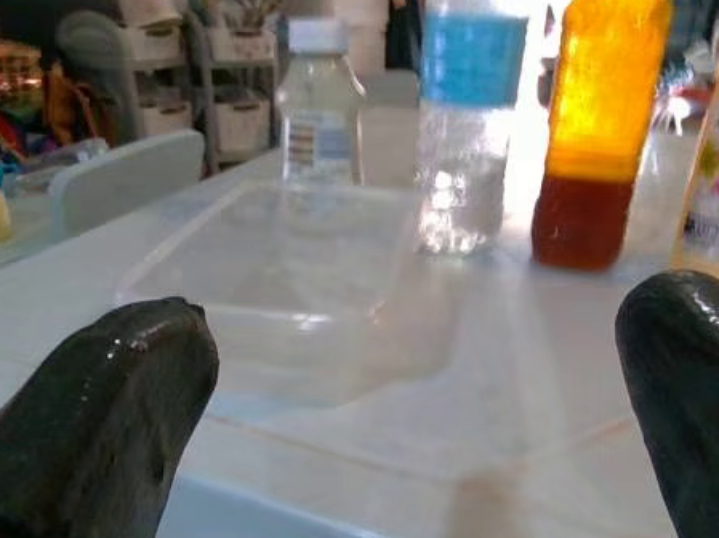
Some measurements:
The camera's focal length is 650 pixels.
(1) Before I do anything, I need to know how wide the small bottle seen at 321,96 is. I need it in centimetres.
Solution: 5.5
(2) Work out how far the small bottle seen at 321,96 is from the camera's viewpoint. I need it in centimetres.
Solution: 40.6
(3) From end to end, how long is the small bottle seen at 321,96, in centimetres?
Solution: 10.1
